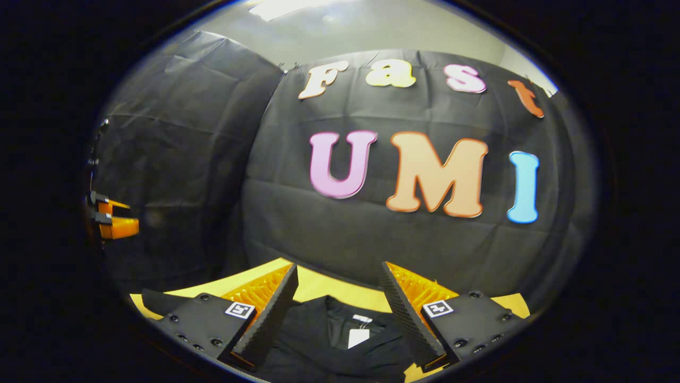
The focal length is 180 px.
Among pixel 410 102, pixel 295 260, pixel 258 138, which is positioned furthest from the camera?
pixel 258 138

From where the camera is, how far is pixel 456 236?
0.515 metres

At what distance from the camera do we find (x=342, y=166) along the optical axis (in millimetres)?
708

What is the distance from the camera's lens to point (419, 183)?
0.571 m

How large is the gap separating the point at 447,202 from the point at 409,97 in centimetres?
53.1

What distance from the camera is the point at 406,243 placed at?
59.0 cm

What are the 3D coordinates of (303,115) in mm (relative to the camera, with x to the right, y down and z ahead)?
(-178, -568, 818)

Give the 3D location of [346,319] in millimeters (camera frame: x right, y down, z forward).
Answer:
(24, 324, 363)

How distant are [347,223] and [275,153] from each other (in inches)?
22.90

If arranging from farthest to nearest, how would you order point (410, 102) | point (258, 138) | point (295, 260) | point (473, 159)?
point (258, 138), point (295, 260), point (410, 102), point (473, 159)

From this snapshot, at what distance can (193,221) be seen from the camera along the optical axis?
74.2cm

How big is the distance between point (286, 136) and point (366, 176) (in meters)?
0.528

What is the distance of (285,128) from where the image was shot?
0.868 m

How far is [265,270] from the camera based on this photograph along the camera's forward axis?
573mm

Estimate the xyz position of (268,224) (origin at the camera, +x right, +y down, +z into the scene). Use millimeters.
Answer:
(-366, 95, 886)

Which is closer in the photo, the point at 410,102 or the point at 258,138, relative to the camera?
the point at 410,102

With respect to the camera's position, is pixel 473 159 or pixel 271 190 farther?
pixel 271 190

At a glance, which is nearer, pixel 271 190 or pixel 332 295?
pixel 332 295

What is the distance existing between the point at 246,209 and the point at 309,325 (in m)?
0.864

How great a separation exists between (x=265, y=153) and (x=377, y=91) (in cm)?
71.2

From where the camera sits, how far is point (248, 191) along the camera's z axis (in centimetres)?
96.3

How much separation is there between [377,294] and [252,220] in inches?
31.73

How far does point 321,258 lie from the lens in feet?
2.431
